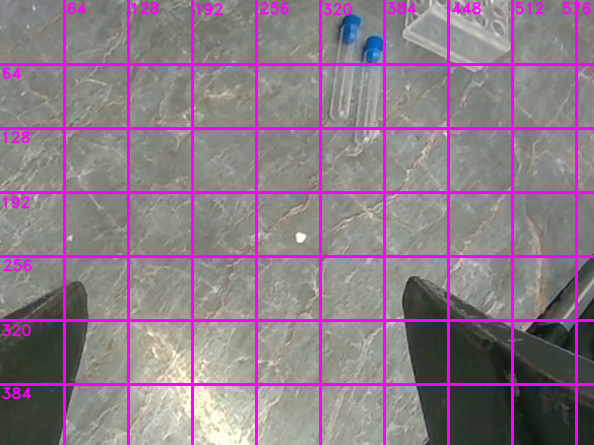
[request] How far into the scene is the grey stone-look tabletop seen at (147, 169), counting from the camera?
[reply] About 30.6 centimetres from the camera.
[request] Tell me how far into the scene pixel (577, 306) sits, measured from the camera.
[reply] Estimated at 44.1 centimetres.
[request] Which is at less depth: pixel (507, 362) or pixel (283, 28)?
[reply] It looks like pixel (507, 362) is nearer.
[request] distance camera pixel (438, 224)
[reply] Looks like 39.9 centimetres.
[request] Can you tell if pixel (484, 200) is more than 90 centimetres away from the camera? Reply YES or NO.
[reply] NO
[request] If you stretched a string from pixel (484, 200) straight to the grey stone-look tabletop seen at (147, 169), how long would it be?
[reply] Roughly 25.6 centimetres in a straight line.
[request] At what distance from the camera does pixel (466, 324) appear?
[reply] 11.2 centimetres.
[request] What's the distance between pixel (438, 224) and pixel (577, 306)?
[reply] 13.9 centimetres
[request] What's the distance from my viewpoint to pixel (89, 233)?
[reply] Maybe 28.2 centimetres.
